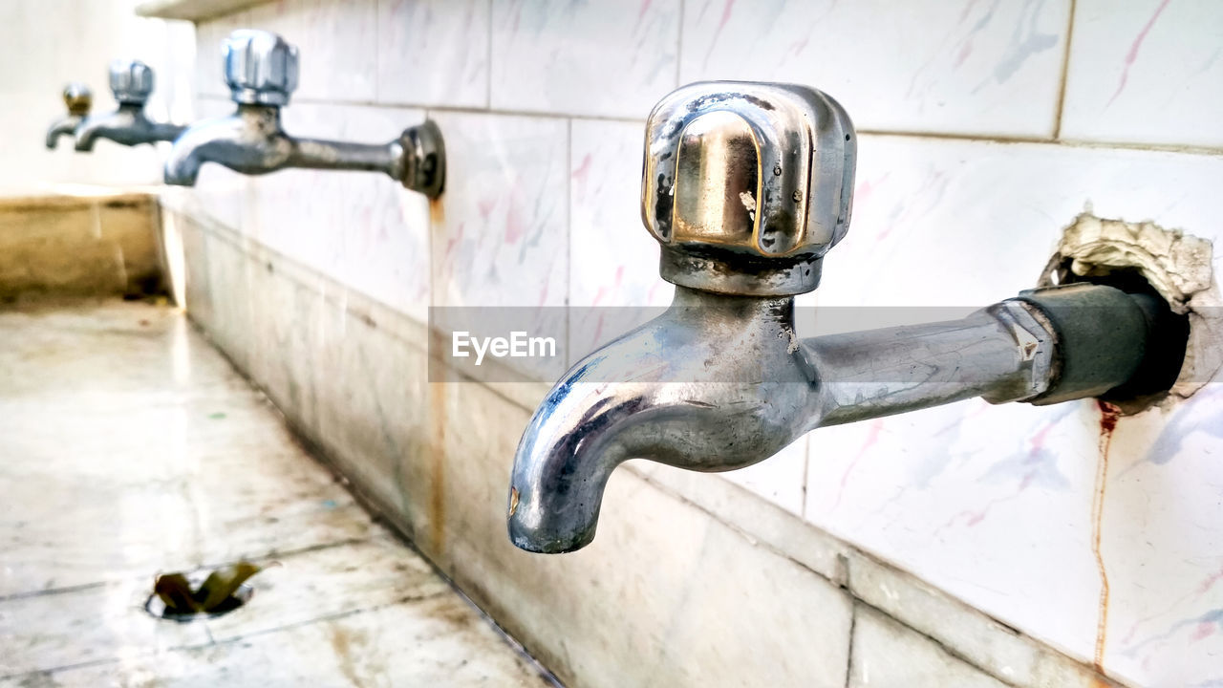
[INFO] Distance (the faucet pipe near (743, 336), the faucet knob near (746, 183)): 1.5 inches.
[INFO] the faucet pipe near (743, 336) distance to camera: 12.8 inches.
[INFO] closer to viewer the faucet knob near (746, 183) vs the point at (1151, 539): The faucet knob near (746, 183).
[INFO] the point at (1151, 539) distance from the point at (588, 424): 6.7 inches.
